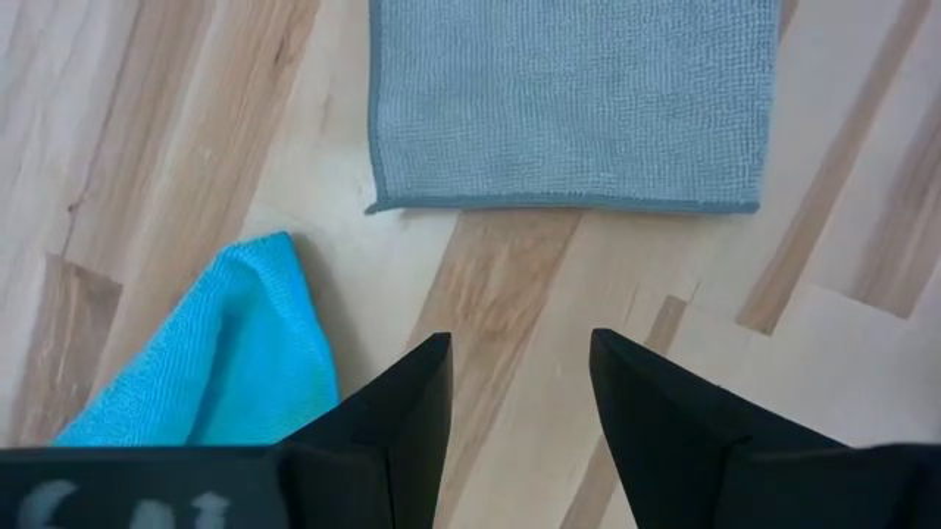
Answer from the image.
What's the move from fingertips to the grey towel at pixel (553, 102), per gripper axis?
(a) left by 1 inch; down by 2 inches; forward by 4 inches
(b) left by 1 inch; up by 2 inches; forward by 4 inches
(c) right by 1 inch; up by 2 inches; forward by 4 inches
(d) right by 1 inch; down by 2 inches; forward by 4 inches
(c) right by 1 inch; up by 2 inches; forward by 4 inches
